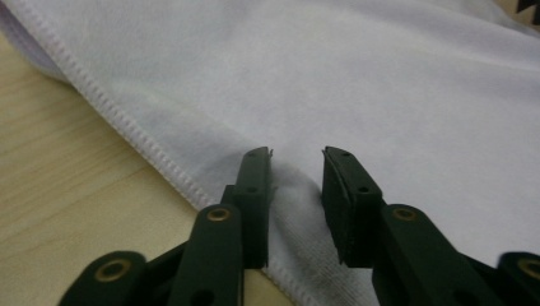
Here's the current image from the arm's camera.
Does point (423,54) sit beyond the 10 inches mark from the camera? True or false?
False
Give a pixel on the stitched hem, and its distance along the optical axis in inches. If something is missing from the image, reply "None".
(147,147), 3.7 inches
